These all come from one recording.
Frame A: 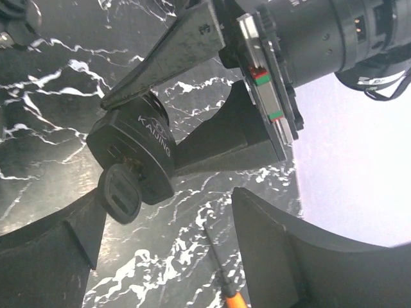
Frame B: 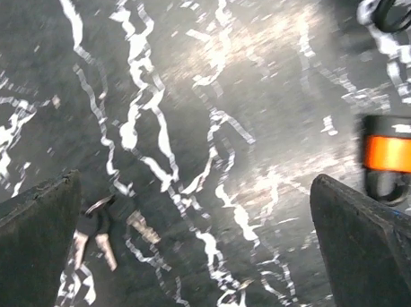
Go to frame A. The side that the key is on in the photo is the left.
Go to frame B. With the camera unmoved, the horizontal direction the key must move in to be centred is right.
